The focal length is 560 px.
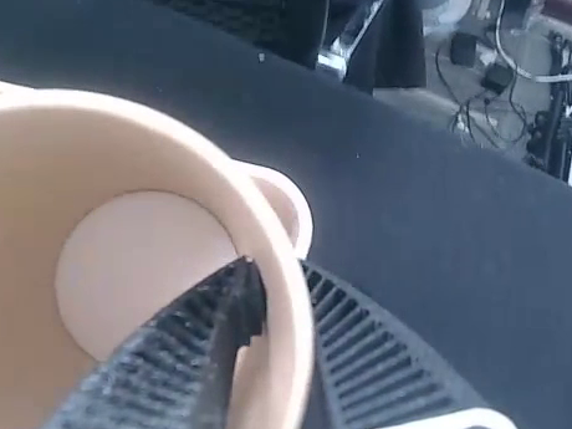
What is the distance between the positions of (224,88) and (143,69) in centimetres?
5.5

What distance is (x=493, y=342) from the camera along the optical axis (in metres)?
0.31

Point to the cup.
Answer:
(101, 262)

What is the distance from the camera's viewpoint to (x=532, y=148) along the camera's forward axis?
152.3 cm

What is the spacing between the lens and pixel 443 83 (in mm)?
1643

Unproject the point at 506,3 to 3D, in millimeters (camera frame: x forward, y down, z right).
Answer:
(1697, -653, 682)

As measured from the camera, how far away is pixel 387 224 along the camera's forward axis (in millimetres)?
332

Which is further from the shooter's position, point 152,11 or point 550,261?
point 152,11

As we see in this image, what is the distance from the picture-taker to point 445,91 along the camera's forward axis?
1632mm

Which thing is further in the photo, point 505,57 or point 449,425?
point 505,57

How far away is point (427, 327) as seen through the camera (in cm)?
30.8

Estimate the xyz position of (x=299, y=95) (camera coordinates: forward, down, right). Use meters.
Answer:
(0.374, -0.080, 0.009)

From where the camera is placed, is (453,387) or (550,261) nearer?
(453,387)

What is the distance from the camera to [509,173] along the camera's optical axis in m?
0.36

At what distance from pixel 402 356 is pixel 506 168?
296 millimetres

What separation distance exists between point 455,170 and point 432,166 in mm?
15

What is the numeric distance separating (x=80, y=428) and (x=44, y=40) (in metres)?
0.35

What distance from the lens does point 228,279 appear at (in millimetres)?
120
